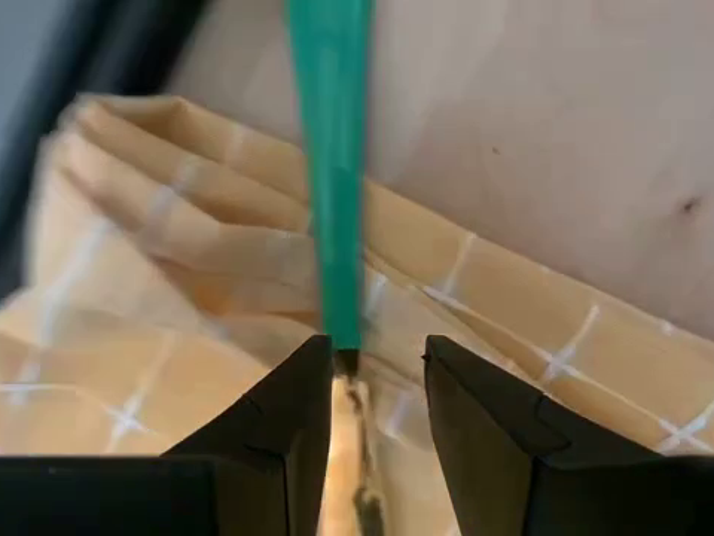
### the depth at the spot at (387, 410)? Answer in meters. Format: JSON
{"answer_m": 0.119}

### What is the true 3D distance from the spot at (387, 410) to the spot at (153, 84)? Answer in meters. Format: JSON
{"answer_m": 0.102}

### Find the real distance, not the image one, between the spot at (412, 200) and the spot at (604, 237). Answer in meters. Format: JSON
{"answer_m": 0.046}

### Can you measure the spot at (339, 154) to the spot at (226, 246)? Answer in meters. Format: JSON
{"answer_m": 0.035}

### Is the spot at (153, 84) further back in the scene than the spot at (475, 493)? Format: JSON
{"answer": true}

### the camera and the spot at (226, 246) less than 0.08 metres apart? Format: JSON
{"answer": false}

